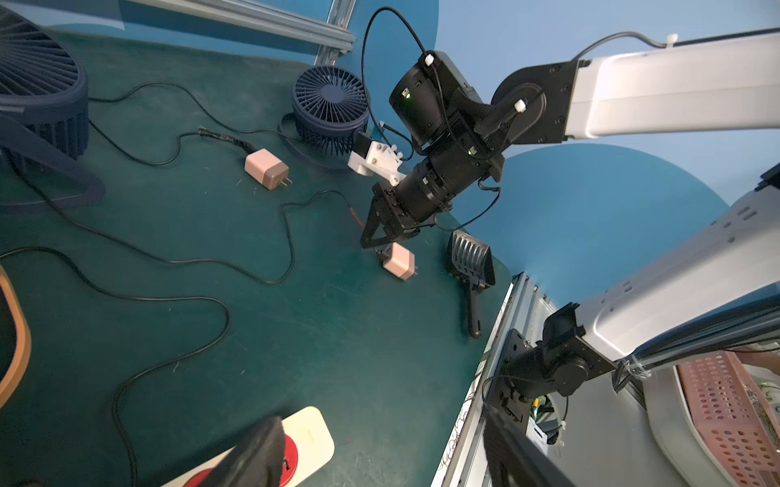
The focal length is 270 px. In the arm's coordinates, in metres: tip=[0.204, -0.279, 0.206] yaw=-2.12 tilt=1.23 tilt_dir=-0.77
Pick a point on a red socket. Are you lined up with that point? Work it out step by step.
Red socket: pixel (292, 457)
Spot straight below the gripper: (263, 467)
Gap right in the image ≈ 0.015 m
Gap up in the image ≈ 0.004 m
Image right, in the arm's axes = (cos(yaw), sin(yaw)) = (cos(-2.12), sin(-2.12)) = (-0.522, -0.853)
Image up, in the arm's axes = (-sin(yaw), cos(yaw)) = (0.853, -0.522)
Move = gap right · image right + gap up · image up = 0.015 · (-0.522, -0.853) + 0.004 · (0.853, -0.522) = (-0.004, -0.015) m
Goal = tip + move = (0.204, -0.279) + (-0.004, -0.015) = (0.200, -0.294) m
Distance to move = √((-0.004)² + (-0.015)²) = 0.016 m
Lined up (within 0.02 m)? 0.016 < 0.02, so yes
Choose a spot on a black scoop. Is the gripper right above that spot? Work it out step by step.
Black scoop: pixel (470, 257)
Spot straight below the gripper: (263, 467)
Gap right in the image ≈ 0.278 m
Gap up in the image ≈ 0.303 m
Image right, in the arm's axes = (cos(yaw), sin(yaw)) = (cos(-2.12), sin(-2.12)) = (-0.522, -0.853)
Image up, in the arm's axes = (-sin(yaw), cos(yaw)) = (0.853, -0.522)
Move = gap right · image right + gap up · image up = 0.278 · (-0.522, -0.853) + 0.303 · (0.853, -0.522) = (0.113, -0.395) m
Goal = tip + move = (0.204, -0.279) + (0.113, -0.395) = (0.317, -0.674) m
Distance to move = √(0.113² + (-0.395)²) = 0.411 m
Lined up (within 0.02 m)? 0.411 ≥ 0.02, so no
